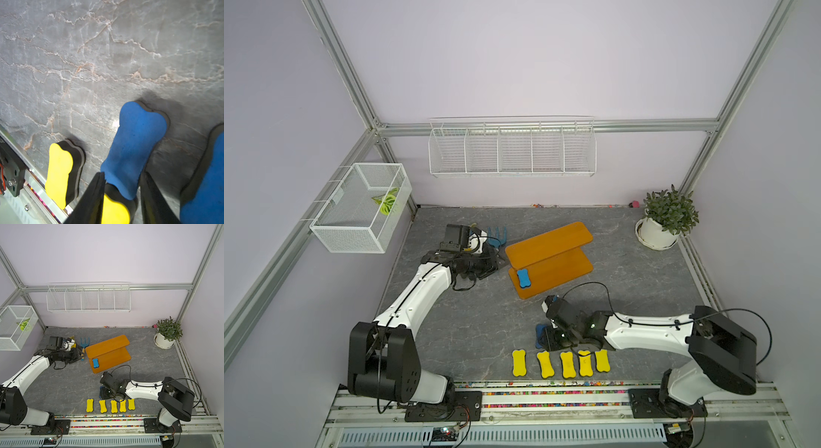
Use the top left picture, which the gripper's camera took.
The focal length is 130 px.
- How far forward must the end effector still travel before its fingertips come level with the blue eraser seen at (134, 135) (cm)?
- Roughly 1.0 cm
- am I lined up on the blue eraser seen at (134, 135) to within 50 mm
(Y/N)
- Y
